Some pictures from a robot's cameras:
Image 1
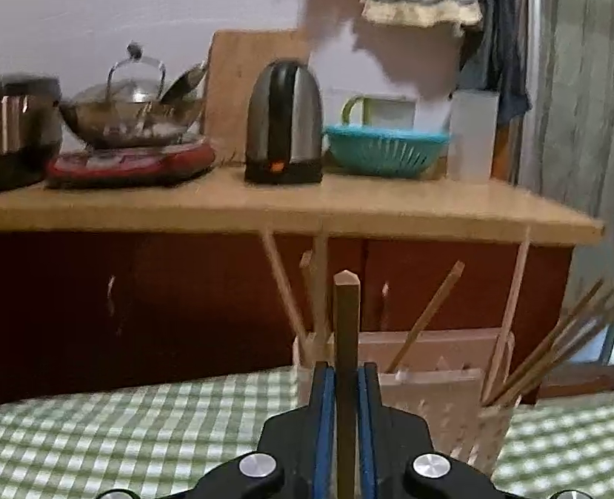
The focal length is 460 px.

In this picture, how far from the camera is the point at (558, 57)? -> 1364mm
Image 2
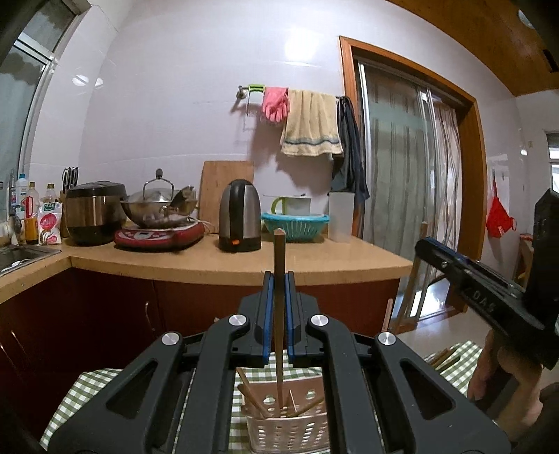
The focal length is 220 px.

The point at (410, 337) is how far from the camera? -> 1281mm
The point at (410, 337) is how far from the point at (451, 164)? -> 1585mm
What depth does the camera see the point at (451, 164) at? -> 1480mm
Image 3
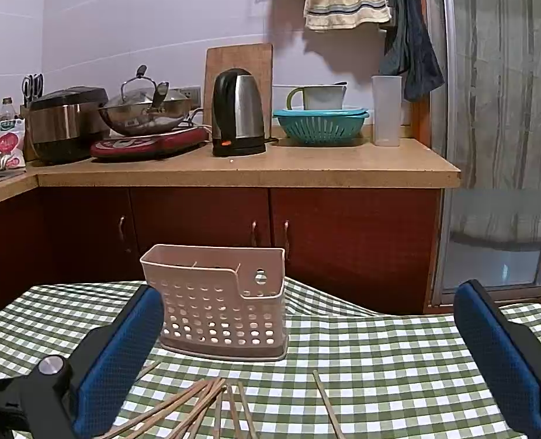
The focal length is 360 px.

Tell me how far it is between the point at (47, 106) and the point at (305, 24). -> 923mm
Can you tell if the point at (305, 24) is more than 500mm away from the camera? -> Yes
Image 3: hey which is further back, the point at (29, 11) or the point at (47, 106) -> The point at (29, 11)
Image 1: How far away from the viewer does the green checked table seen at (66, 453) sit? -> 393mm
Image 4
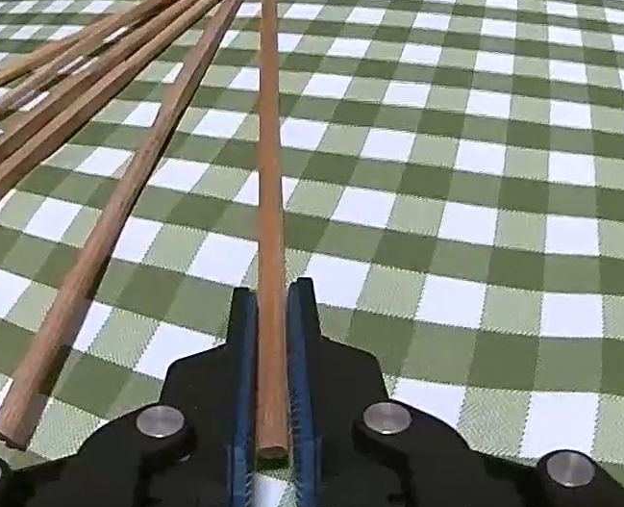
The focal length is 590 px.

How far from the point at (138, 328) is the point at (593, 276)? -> 114mm
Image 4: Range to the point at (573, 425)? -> 111mm
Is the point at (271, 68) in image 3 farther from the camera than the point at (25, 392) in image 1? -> Yes
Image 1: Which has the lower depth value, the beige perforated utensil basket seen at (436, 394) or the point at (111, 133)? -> The beige perforated utensil basket seen at (436, 394)
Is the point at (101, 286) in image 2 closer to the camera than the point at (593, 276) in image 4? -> No
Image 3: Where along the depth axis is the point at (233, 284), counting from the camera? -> 431mm
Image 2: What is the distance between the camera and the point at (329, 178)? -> 1104mm
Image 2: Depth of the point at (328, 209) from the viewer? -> 1121mm
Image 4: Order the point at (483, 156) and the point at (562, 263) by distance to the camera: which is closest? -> The point at (562, 263)
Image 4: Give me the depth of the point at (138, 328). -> 140mm
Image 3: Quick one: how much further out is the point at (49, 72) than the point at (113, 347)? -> 1346mm
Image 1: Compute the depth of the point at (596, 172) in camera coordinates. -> 1474mm
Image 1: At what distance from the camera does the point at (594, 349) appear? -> 1591mm
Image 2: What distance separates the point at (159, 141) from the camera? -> 977mm
